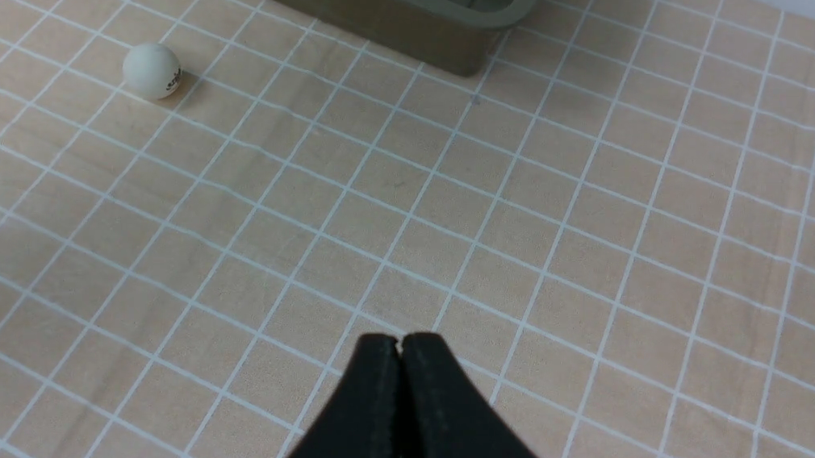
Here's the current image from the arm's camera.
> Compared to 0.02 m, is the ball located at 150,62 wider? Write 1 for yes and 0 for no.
1
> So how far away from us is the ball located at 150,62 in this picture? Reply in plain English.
Relative to the camera, the ball located at 150,62 sits at a depth of 0.517 m.
